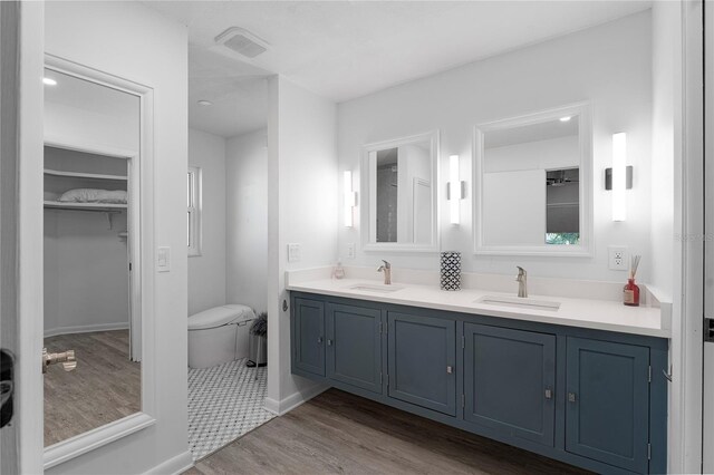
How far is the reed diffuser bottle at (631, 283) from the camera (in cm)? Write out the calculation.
Edges: (631, 256), (631, 306)
Real size ≈ 25.4 cm
Apparent size = 306 - 256 = 50 px
Focal length ≈ 340 px
Depth = focal length * real size / apparent size = 340 * 25.4 / 50 = 172.7 cm
